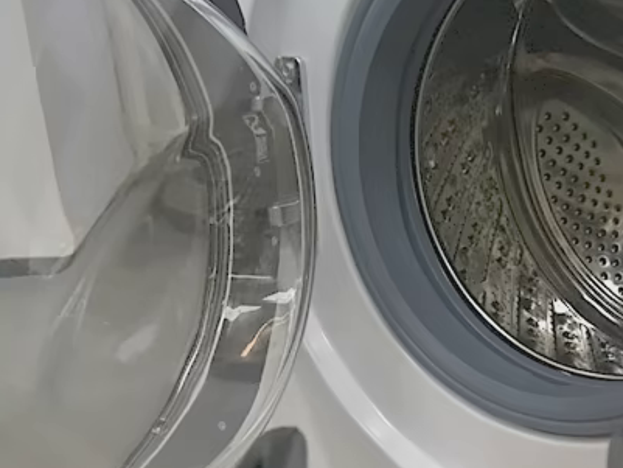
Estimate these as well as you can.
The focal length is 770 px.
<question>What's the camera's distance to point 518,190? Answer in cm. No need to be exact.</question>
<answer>Roughly 81 centimeters.</answer>
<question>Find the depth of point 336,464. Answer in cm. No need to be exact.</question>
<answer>63 centimeters or so.</answer>
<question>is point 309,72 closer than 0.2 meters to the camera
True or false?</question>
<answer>False.</answer>
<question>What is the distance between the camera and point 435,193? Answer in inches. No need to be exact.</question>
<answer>The depth is 29 inches.</answer>
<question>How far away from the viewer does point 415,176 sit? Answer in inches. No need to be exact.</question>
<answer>Its depth is about 24 inches.</answer>
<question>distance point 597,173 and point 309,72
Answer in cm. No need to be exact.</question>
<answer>Around 36 centimeters.</answer>
